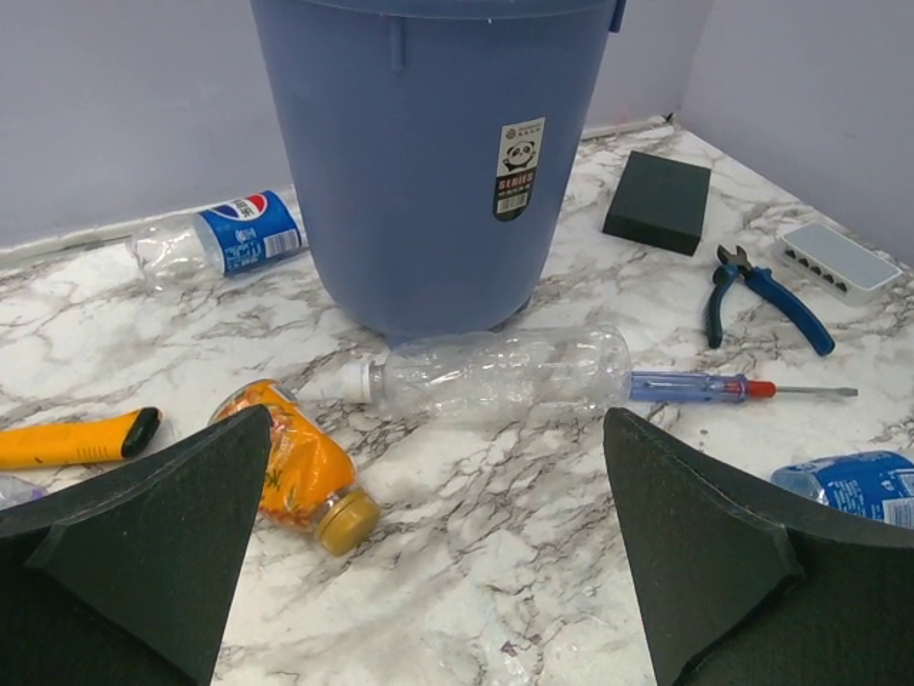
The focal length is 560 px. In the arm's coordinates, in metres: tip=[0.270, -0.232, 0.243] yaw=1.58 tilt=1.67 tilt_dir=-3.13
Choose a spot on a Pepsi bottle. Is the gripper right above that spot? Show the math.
Pepsi bottle: at (186, 250)
Where the gripper would land: (424, 678)
Error right in the image ≈ -0.233 m
Error up in the image ≈ 0.331 m
Image right, in the arm's axes = (cos(yaw), sin(yaw)) = (cos(1.58), sin(1.58)) = (-0.009, 1.000)
Image up, in the arm's axes = (-sin(yaw), cos(yaw)) = (-1.000, -0.009)
Move = error right · image right + error up · image up = -0.233 · (-0.009, 1.000) + 0.331 · (-1.000, -0.009) = (-0.329, -0.236) m
Target = tip + move = (0.270, -0.232) + (-0.329, -0.236) = (-0.059, -0.468) m
Length of the move = √((-0.329)² + (-0.236)²) = 0.405 m
Lined up (within 0.02 m)? 0.405 ≥ 0.02, so no
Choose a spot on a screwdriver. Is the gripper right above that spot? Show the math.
Screwdriver: at (651, 386)
Where the gripper would land: (424, 678)
Error right in the image ≈ 0.171 m
Error up in the image ≈ 0.205 m
Image right, in the arm's axes = (cos(yaw), sin(yaw)) = (cos(1.58), sin(1.58)) = (-0.009, 1.000)
Image up, in the arm's axes = (-sin(yaw), cos(yaw)) = (-1.000, -0.009)
Move = error right · image right + error up · image up = 0.171 · (-0.009, 1.000) + 0.205 · (-1.000, -0.009) = (-0.207, 0.169) m
Target = tip + move = (0.270, -0.232) + (-0.207, 0.169) = (0.063, -0.063) m
Length of the move = √((-0.207)² + 0.169²) = 0.267 m
Lined up (within 0.02 m)? 0.267 ≥ 0.02, so no
